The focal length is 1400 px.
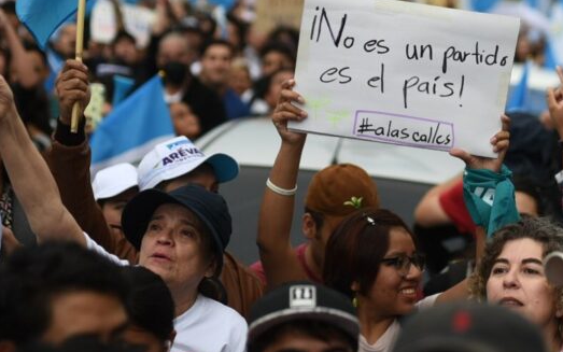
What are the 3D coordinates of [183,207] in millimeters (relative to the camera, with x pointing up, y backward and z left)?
(-108, -4870, 338)

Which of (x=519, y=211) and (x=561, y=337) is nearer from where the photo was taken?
(x=561, y=337)

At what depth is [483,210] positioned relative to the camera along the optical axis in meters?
5.17

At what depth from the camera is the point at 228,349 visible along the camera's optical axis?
4575mm

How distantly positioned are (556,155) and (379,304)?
218 centimetres

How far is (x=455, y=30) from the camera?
5.46 metres

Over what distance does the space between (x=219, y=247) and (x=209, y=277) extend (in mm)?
125

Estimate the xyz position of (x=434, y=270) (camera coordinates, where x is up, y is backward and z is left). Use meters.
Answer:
(-0.44, -6.54, -0.71)

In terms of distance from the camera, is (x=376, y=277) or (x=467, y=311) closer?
(x=467, y=311)

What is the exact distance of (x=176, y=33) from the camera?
1123cm

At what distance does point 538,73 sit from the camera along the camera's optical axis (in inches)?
521

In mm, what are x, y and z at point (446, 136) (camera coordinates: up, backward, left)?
(154, -5391, -636)

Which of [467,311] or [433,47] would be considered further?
[433,47]

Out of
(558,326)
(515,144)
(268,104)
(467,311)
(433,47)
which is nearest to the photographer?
(467,311)

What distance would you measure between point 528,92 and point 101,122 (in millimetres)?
4255

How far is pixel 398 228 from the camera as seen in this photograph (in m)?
5.07

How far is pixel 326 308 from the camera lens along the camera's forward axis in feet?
11.3

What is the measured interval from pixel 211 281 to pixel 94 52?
10.3 meters

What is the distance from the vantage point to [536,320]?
4.46 m

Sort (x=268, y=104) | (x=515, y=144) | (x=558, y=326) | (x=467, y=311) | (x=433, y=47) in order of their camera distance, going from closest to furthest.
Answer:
(x=467, y=311) → (x=558, y=326) → (x=433, y=47) → (x=515, y=144) → (x=268, y=104)

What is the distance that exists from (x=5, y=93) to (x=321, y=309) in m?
1.66

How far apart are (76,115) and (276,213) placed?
820 mm

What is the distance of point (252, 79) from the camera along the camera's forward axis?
519 inches
